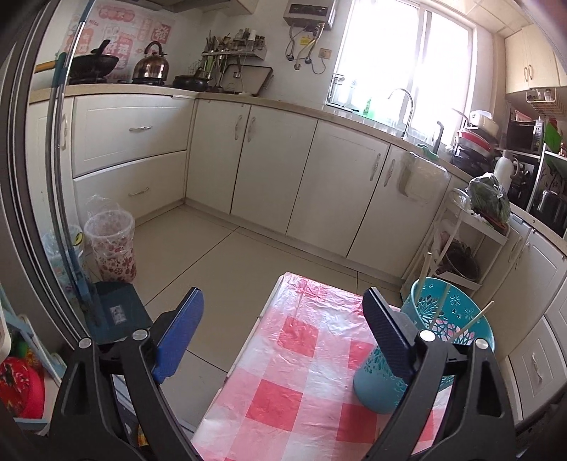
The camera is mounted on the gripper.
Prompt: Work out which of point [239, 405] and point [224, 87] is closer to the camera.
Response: point [239, 405]

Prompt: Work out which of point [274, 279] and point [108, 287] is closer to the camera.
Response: point [108, 287]

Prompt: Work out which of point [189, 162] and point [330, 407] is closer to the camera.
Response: point [330, 407]

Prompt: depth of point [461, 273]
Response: ~30.2 in

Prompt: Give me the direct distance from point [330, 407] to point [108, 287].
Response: ~34.7 in

